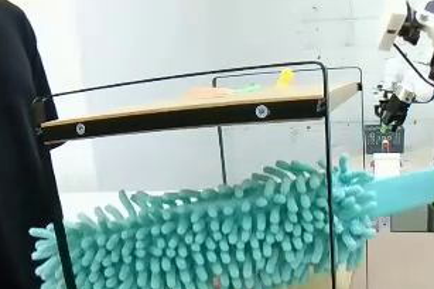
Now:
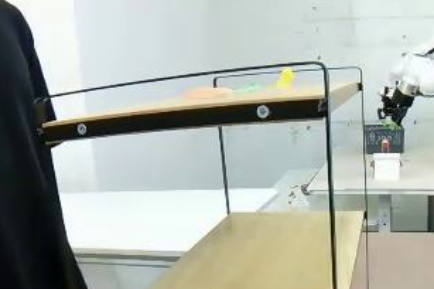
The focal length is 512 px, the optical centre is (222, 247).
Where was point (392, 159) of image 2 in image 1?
[392, 159]
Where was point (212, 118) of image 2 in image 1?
[211, 118]
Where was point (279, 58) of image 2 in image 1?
[278, 58]
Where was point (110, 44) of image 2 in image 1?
[110, 44]
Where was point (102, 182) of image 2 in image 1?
[102, 180]
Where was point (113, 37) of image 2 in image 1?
[113, 37]
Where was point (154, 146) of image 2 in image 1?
[154, 146]
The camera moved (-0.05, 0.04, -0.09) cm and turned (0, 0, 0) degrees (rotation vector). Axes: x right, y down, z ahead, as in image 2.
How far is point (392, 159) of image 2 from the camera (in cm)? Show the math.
Match in image 1: (392, 159)
Lens distortion: too large to triangulate
Depth by eye ≈ 198.0 cm
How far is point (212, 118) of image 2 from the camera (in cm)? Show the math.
Match in image 1: (211, 118)
Lens distortion: small
Corrected for the turn = (211, 118) rotated by (0, 0, 0) degrees = (211, 118)
Shift in x = 211 − 212 = -1 px, too small to triangulate
Depth by eye ≈ 30.7 cm
